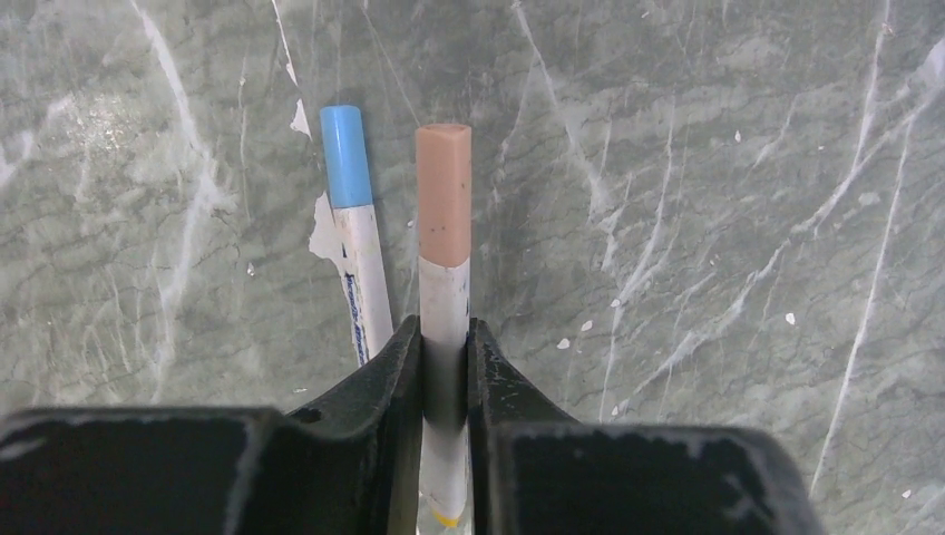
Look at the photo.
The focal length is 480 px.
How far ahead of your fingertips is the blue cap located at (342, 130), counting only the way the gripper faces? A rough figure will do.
43mm.

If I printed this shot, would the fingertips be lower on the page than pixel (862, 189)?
Yes.

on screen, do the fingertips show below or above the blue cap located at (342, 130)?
Below.

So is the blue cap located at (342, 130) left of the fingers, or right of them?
Left.

